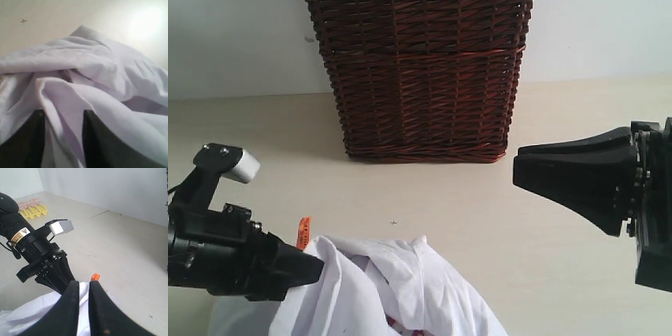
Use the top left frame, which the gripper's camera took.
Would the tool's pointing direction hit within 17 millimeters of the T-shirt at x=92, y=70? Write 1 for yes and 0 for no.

0

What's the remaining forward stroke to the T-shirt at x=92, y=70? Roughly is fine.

Around 0.07 meters.

